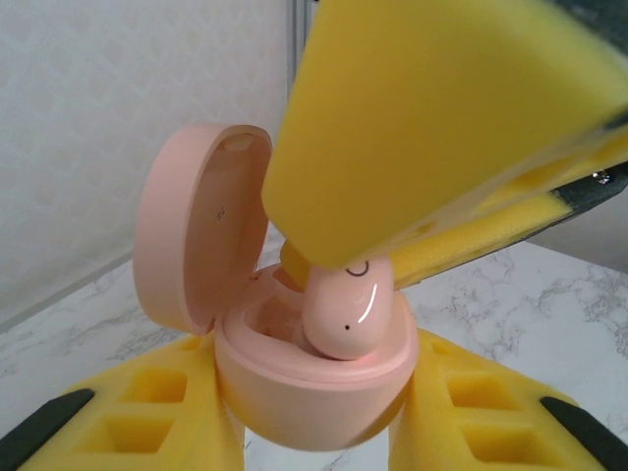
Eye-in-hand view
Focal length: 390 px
1. Could you check which is nearer to the camera, the pink charging case at column 314, row 397 or the surface at column 510, row 274?
1. the surface at column 510, row 274 2. the pink charging case at column 314, row 397
2
2. What depth would a depth sensor at the camera report for the surface at column 553, row 351?
1. 850 mm 2. 1634 mm 3. 230 mm 4. 443 mm
4
3. How far into the scene is the surface at column 587, row 360, counting from the camera?
1. 733 mm 2. 433 mm
2
4. Report the depth value at the surface at column 180, row 372.
1. 31 mm 2. 21 mm 3. 45 mm 4. 66 mm
4
5. The surface at column 200, row 355 is how far from the camera?
1. 71 mm 2. 38 mm 3. 21 mm
1
6. What distance is the surface at column 581, row 234 from the camera at?
1. 1481 mm 2. 643 mm 3. 976 mm
2
7. Find the distance between the surface at column 80, row 329 and the camera.
1. 446 mm 2. 925 mm
1
8. Give an estimate of the distance between the pink charging case at column 314, row 397 and the surface at column 80, row 329.
1. 225 mm 2. 482 mm 3. 1033 mm 4. 2215 mm
2
